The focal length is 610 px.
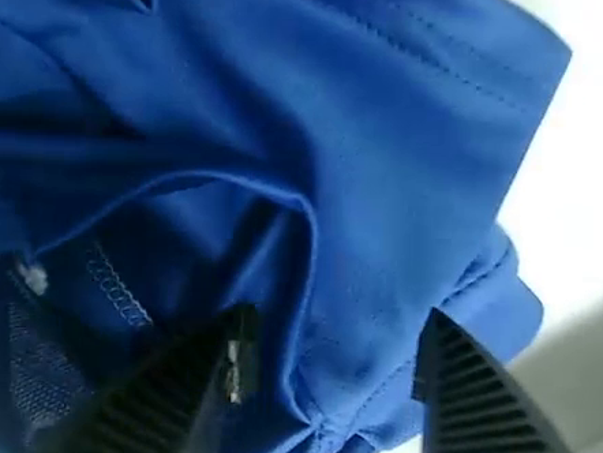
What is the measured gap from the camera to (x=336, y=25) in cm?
12.9

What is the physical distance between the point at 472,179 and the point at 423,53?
0.030 meters

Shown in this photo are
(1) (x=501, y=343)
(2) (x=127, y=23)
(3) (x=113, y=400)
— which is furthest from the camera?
(1) (x=501, y=343)

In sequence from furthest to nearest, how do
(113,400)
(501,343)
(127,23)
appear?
1. (501,343)
2. (127,23)
3. (113,400)

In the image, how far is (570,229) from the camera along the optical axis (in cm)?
15.9

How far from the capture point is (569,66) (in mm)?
144

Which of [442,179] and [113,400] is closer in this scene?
[113,400]

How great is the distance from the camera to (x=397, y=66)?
133 millimetres

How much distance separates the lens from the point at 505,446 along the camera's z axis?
0.294 feet

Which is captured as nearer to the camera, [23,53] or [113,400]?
[113,400]

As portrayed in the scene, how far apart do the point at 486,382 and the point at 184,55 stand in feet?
0.289

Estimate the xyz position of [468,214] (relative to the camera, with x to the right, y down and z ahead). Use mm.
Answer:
(38, -3, 140)

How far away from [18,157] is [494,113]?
105 mm

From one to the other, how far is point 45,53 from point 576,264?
139 mm

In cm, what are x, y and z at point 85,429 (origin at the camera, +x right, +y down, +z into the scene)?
(-3.2, 3.0, 9.1)

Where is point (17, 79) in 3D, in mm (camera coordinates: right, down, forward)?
(-62, -32, 134)

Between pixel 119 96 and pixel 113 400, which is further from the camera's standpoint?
pixel 119 96

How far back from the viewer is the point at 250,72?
0.130m

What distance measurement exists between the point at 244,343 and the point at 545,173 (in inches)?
3.38

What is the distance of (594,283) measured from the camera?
16.5 centimetres

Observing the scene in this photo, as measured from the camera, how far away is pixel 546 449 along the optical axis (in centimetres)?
8.9

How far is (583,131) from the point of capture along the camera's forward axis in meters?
0.150

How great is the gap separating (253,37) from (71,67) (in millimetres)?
40
